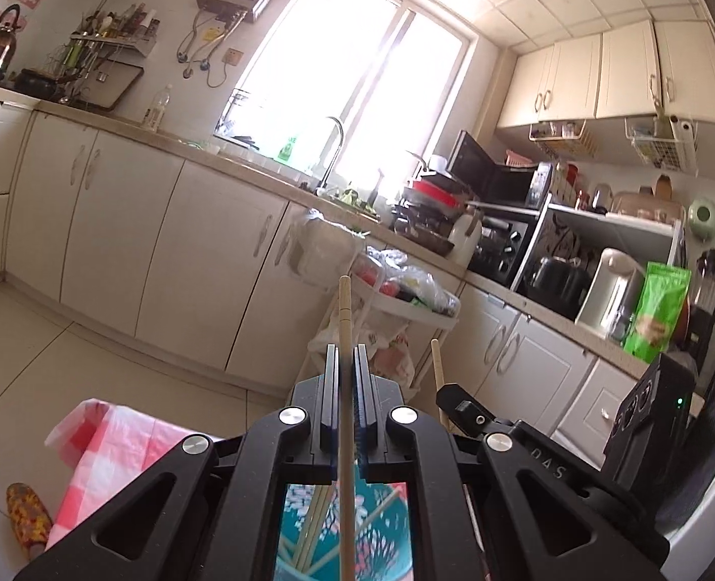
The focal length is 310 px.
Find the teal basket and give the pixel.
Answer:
(383, 543)

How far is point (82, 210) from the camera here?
724 millimetres

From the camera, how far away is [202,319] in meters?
0.984

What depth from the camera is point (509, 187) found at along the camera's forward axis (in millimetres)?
1445

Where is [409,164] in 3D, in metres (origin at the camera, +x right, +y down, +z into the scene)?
(0.299, -0.702, 1.623)

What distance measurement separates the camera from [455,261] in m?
1.306

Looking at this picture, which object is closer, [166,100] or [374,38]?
[166,100]

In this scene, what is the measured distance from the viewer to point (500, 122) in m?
1.520

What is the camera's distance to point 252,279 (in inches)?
38.90

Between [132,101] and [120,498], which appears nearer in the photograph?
[120,498]

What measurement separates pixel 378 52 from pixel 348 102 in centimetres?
40.3

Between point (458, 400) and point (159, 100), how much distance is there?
159.5 centimetres

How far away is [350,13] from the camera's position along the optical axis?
129.4 cm

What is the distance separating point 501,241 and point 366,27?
1446mm

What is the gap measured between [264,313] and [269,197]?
391 millimetres

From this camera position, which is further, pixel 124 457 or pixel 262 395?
pixel 262 395

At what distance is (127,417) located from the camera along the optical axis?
11.65 inches

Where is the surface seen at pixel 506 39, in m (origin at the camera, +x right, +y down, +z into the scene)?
(1.005, -1.598, 1.342)
